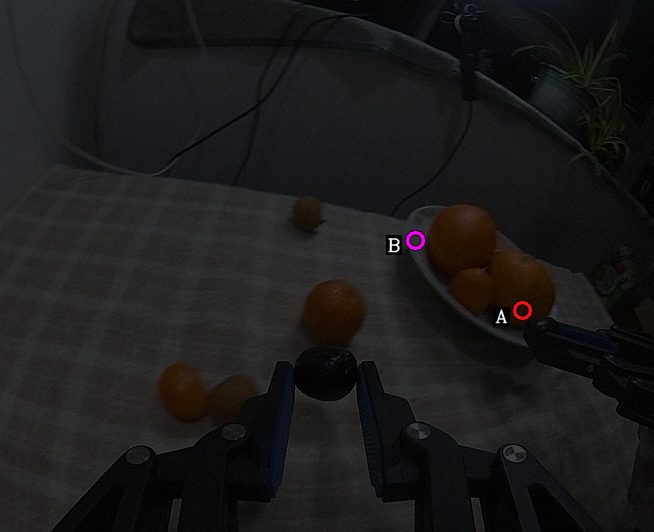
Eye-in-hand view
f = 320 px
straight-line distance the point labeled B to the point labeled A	11.0 centimeters
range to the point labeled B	26.9 centimeters
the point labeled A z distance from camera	22.6 centimeters
